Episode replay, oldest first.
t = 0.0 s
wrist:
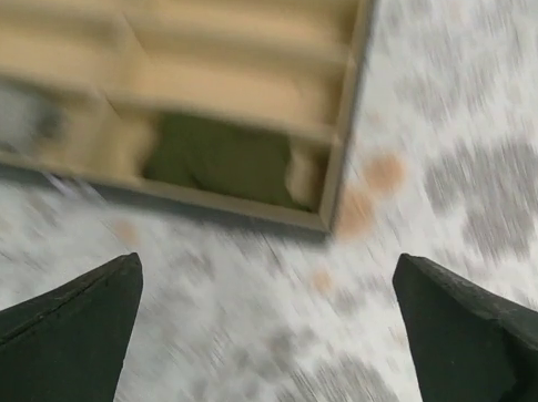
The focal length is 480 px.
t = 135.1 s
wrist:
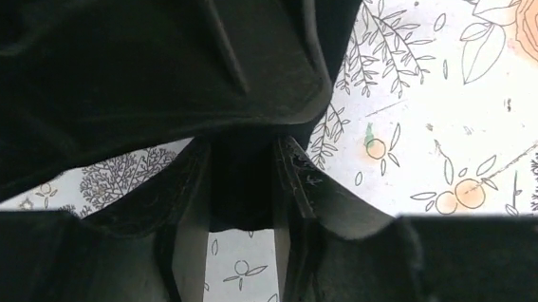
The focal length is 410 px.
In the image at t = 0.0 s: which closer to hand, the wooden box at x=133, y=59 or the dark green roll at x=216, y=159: The dark green roll.
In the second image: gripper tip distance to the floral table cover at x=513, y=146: 11 cm.
